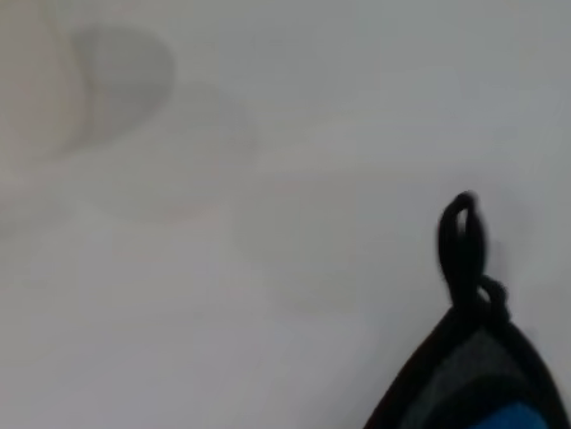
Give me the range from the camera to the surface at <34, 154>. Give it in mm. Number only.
314
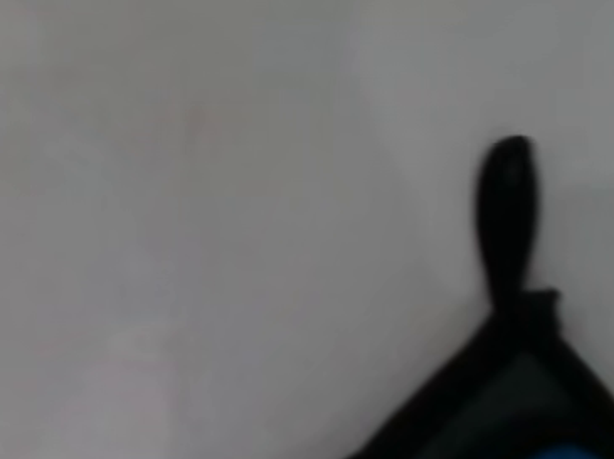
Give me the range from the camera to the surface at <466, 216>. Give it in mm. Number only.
243
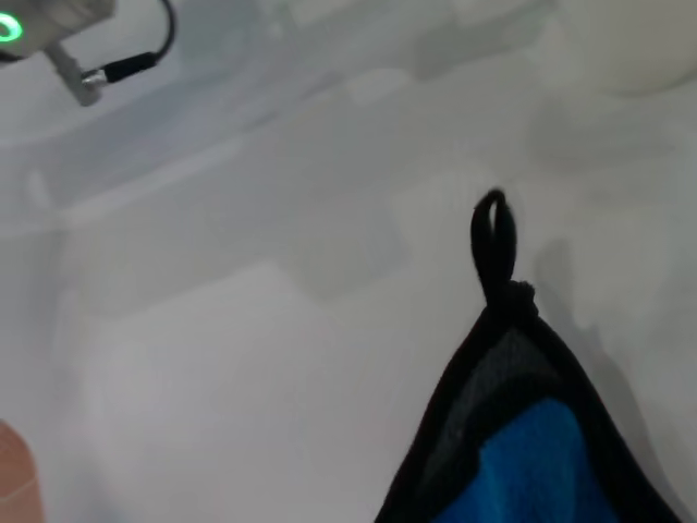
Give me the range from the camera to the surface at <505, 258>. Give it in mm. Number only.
263
